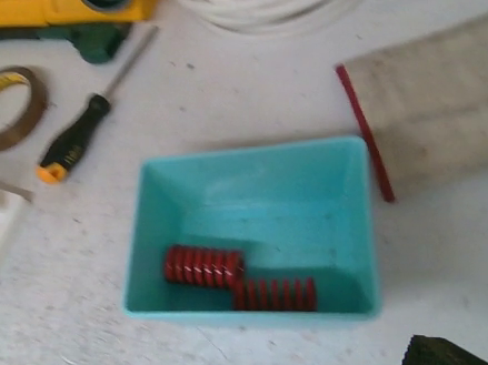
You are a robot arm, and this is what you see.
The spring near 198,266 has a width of 2.5 cm.
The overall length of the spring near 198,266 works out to 5.5 cm.
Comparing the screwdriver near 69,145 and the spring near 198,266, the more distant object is the screwdriver.
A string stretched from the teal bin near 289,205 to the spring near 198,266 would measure 8.5 cm.
